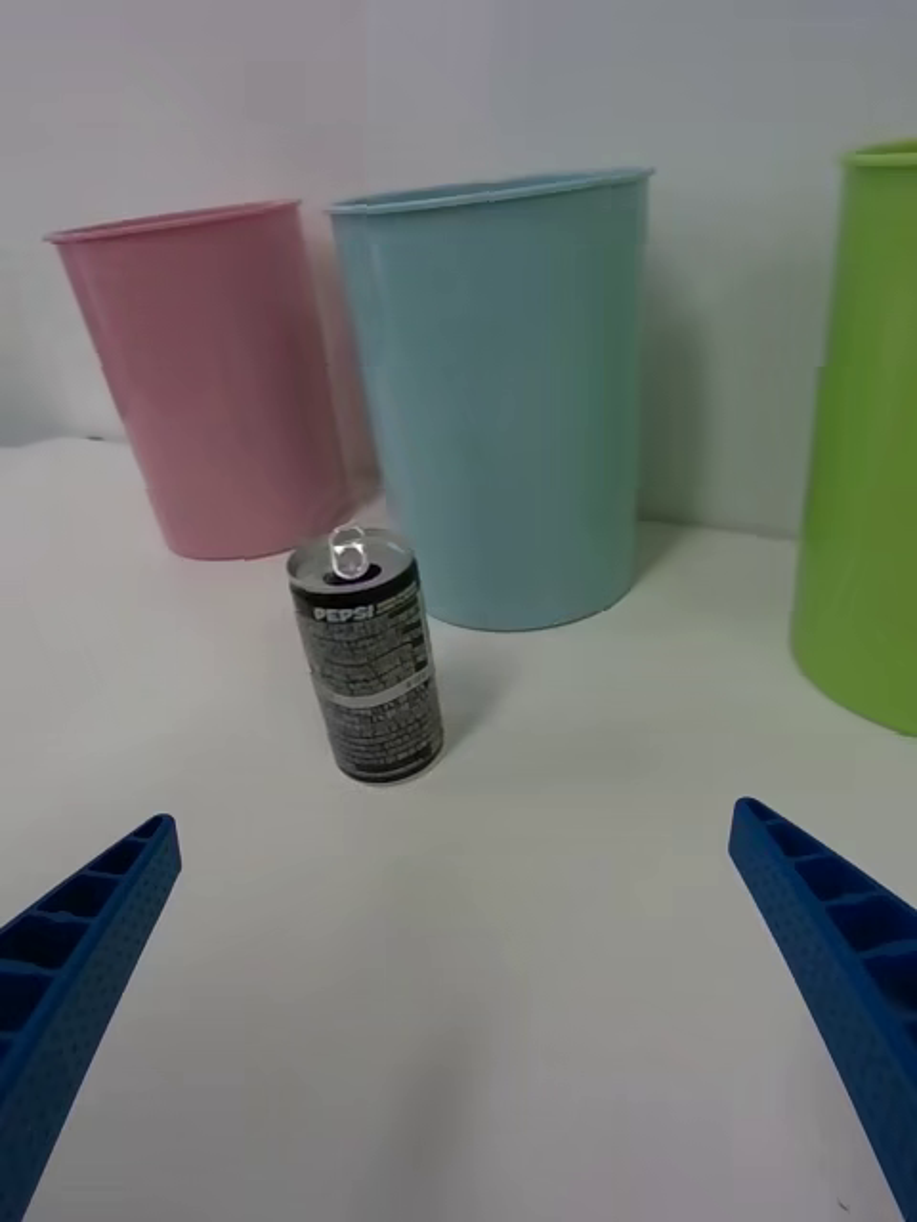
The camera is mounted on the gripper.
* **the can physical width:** 5.1cm
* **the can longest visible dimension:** 11.4cm
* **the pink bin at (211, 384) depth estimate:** 48.2cm
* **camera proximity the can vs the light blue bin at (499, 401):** The can
